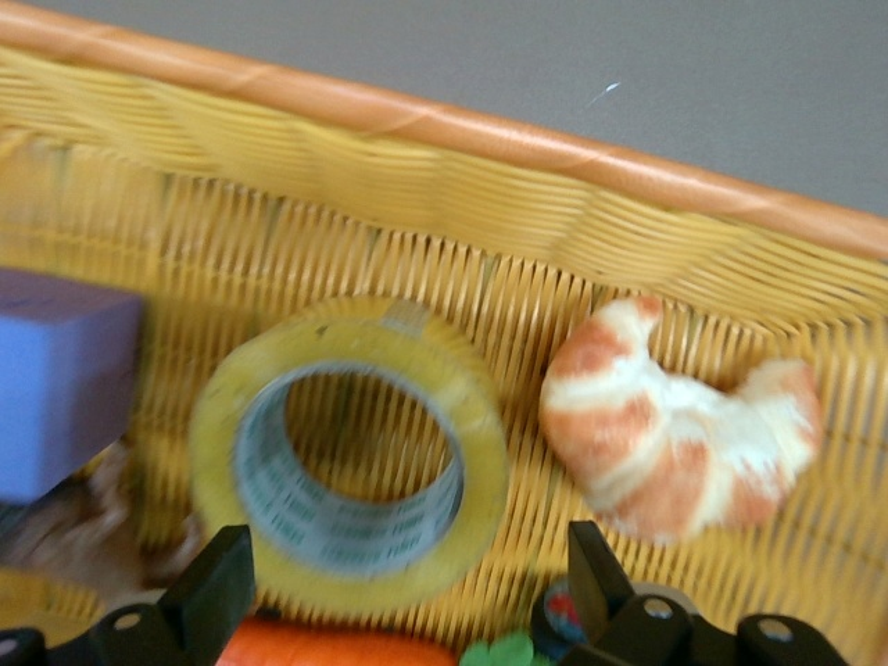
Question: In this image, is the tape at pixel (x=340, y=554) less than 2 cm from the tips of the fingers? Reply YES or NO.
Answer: NO.

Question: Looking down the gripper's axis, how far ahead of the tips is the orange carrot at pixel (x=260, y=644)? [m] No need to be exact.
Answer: 0.06

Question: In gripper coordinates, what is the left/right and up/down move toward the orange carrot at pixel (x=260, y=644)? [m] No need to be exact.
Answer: left by 0.07, down by 0.09

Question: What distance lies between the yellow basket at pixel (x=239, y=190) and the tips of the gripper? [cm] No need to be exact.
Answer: 14

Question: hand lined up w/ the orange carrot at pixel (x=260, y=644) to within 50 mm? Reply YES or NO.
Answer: NO.

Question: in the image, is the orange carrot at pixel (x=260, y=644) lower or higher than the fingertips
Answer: Lower.

